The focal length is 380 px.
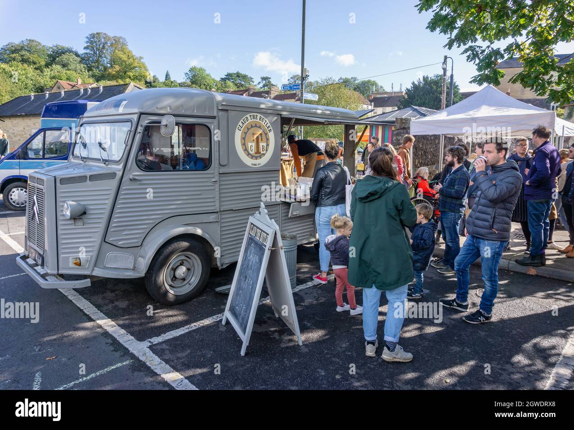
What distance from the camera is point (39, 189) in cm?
452

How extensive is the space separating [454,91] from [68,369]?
54.4 metres

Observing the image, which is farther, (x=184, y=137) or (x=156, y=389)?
(x=184, y=137)

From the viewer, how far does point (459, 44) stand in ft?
25.9

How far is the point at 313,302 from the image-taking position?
201 inches

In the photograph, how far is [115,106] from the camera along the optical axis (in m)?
4.89

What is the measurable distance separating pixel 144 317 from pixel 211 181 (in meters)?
1.91

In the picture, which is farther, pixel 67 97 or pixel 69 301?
pixel 67 97

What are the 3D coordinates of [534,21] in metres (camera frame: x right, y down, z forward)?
(4.58, -3.59, 7.02)

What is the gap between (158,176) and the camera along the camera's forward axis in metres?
4.67

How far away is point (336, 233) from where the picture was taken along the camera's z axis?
207 inches

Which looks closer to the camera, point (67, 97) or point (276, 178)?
point (276, 178)

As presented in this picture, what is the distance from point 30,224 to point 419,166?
12161 millimetres

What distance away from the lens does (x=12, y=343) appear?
3.97 metres

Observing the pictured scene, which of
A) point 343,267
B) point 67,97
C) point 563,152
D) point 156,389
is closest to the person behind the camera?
point 156,389

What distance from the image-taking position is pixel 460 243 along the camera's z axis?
7526 mm

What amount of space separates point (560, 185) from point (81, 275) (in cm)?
913

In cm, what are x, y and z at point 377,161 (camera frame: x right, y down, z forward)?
(84, -50, 352)

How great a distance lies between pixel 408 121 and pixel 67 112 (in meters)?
10.9

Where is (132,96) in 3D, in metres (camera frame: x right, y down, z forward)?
(-1.95, -1.50, 4.77)

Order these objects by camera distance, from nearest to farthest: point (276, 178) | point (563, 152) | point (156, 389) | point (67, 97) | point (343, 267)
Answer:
point (156, 389) → point (343, 267) → point (276, 178) → point (563, 152) → point (67, 97)

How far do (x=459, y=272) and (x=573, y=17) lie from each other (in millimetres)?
4844

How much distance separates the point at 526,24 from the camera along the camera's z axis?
6885 mm
